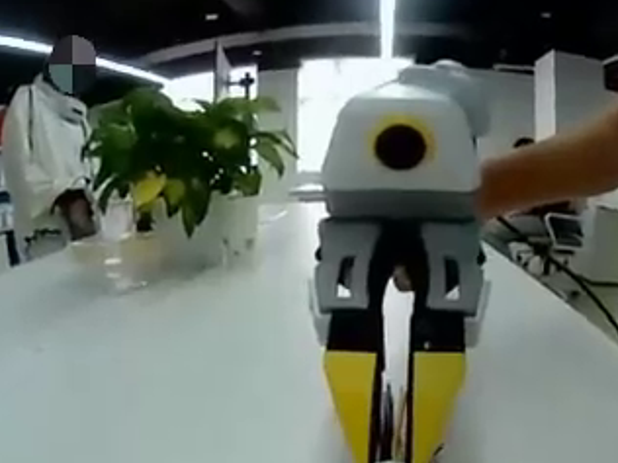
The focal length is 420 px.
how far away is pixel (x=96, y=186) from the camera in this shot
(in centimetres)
69.7 cm
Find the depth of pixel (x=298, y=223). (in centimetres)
125.6 cm
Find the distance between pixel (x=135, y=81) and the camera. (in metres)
5.849 m
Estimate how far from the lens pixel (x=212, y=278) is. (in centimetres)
63.1 cm
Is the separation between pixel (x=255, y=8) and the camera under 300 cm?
no
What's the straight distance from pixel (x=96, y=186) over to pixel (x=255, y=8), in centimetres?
469.7 cm
